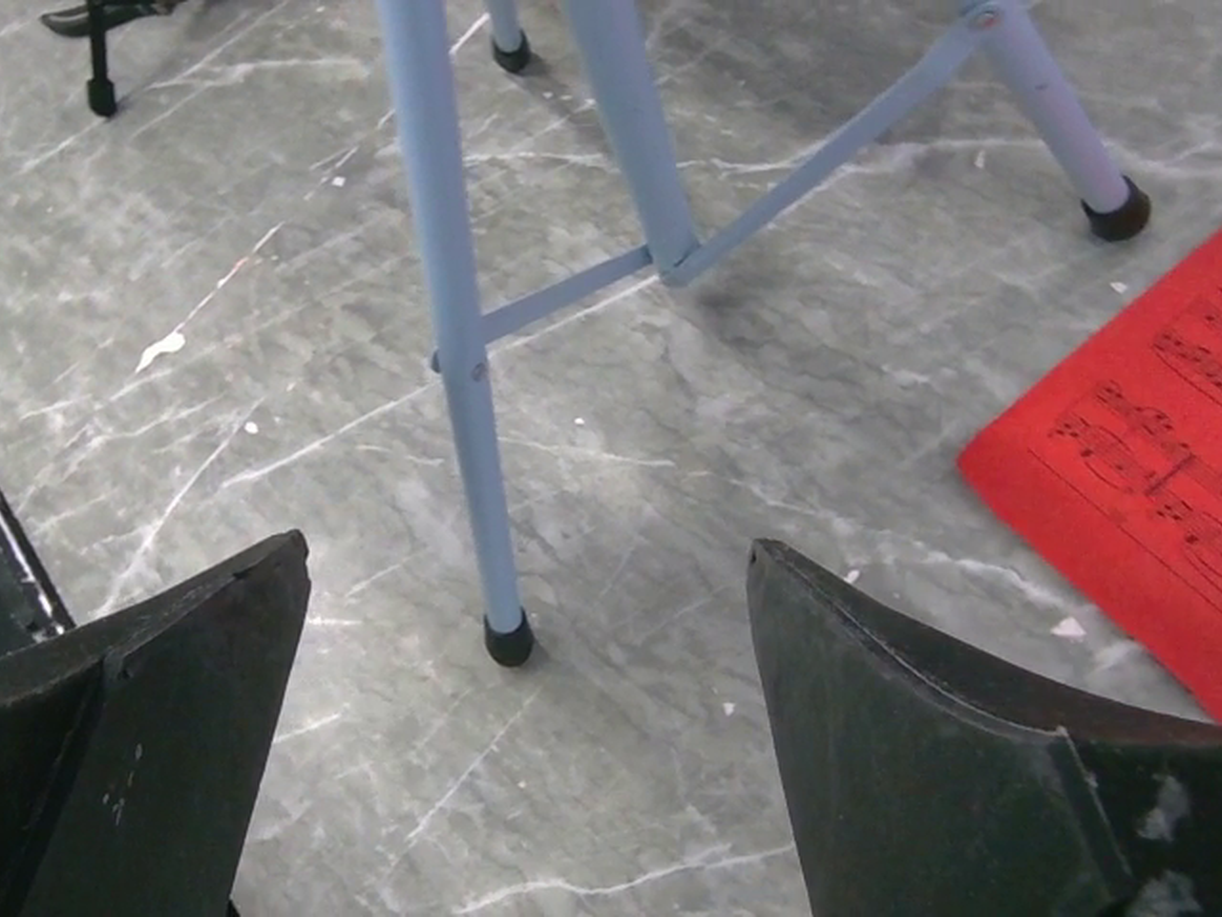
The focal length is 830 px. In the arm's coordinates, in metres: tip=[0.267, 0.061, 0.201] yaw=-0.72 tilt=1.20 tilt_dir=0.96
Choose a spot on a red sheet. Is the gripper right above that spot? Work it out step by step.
Red sheet: at (1159, 467)
Where the gripper would land: (683, 650)
Error right in the image ≈ 0.175 m
Error up in the image ≈ 0.059 m
Image right, in the arm's axes = (cos(yaw), sin(yaw)) = (cos(-0.72), sin(-0.72)) = (0.752, -0.659)
Image up, in the arm's axes = (-sin(yaw), cos(yaw)) = (0.659, 0.752)
Move = error right × image right + error up × image up = 0.175 × (0.752, -0.659) + 0.059 × (0.659, 0.752) = (0.170, -0.071) m
Goal = tip + move = (0.267, 0.061) + (0.170, -0.071) = (0.437, -0.010) m
Length of the move = √(0.170² + (-0.071)²) = 0.184 m
Lined up (within 0.02 m)? 0.184 ≥ 0.02, so no
